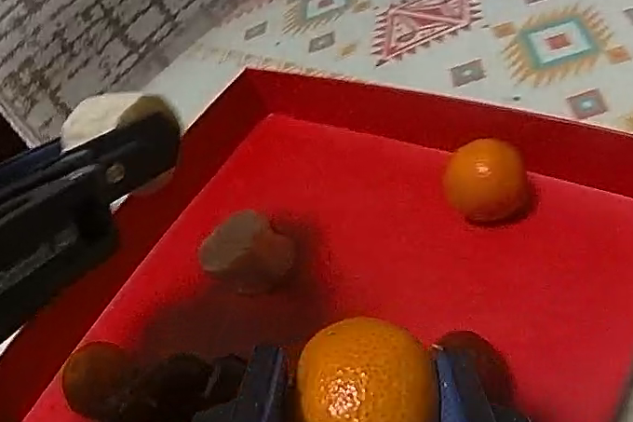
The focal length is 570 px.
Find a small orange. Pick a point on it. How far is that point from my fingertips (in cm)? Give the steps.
Where the fingertips would meet: at (358, 370), depth: about 12.9 cm
Small orange: at (484, 180), depth: about 20.4 cm
Ahead = object depth - fingertip depth = 20.4 - 12.9 = 7.5 cm
Right of the fingertips: about 4.6 cm
Down from the fingertips: about -4.8 cm
Distance = sqrt(ahead^2 + right^2 + down^2) = sqrt(7.5^2 + 4.6^2 + (-4.8)^2) = 10.0 cm
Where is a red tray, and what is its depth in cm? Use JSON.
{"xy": [340, 163], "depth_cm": 27.4}
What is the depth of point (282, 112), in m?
0.309
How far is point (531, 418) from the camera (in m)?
0.170
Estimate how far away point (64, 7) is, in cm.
51.6
